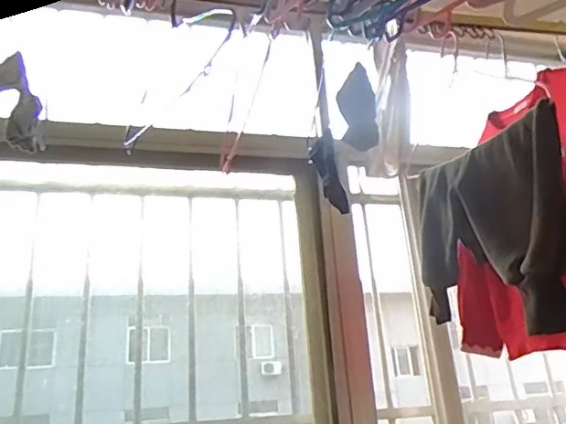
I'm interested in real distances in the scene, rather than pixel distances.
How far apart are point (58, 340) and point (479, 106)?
1399mm

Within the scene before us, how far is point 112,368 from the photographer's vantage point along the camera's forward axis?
1243 mm

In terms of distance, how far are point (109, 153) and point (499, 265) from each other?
34.52 inches

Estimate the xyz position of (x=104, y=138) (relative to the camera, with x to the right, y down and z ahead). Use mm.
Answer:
(-402, -166, 1255)

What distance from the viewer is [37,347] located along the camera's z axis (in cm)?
124.0

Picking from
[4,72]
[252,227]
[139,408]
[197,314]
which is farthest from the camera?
[252,227]

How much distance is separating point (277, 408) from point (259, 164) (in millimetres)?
590

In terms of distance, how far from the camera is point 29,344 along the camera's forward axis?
1.23m

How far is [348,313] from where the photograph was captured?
129.0 cm

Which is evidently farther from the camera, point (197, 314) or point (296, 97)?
point (296, 97)

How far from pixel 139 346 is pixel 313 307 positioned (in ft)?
1.34

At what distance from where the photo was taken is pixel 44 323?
1.25 meters

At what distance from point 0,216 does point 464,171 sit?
1068mm

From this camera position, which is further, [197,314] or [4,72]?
[197,314]

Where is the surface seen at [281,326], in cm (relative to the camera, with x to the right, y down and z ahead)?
(-0.4, 27.6, 133.5)

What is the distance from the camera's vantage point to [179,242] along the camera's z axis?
4.573 ft

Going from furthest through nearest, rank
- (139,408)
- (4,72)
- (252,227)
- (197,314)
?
1. (252,227)
2. (197,314)
3. (139,408)
4. (4,72)

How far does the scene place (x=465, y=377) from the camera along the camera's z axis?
141.7 cm

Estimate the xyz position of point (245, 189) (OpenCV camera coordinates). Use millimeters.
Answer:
(-100, -60, 1480)

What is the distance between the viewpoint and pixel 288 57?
156.0 centimetres

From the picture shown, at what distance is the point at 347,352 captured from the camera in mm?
1253

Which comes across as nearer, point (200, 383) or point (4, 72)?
point (4, 72)

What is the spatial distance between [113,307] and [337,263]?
53.3 cm
